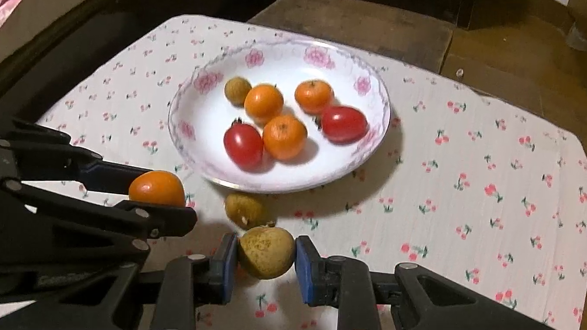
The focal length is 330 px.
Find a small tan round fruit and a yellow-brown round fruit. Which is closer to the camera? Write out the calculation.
Small tan round fruit: at (267, 250), depth ≈ 13.8 cm
Yellow-brown round fruit: at (245, 211), depth ≈ 22.2 cm
Depths: 13.8 < 22.2
Answer: small tan round fruit
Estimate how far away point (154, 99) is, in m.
0.344
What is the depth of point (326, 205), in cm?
24.0
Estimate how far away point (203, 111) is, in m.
0.299
